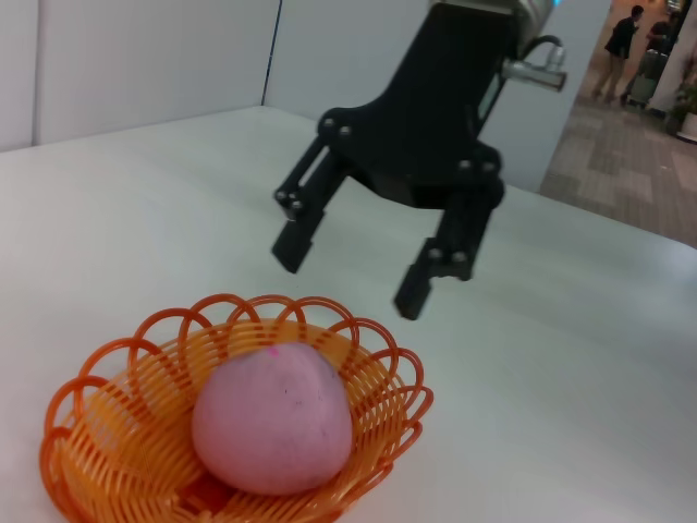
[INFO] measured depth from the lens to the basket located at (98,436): 10.1 inches
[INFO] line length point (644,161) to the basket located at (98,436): 165.4 inches
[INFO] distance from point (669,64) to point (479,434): 198.9 inches
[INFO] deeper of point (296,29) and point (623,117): point (623,117)
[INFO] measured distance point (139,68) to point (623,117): 200.0 inches
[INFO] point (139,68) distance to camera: 25.4 inches
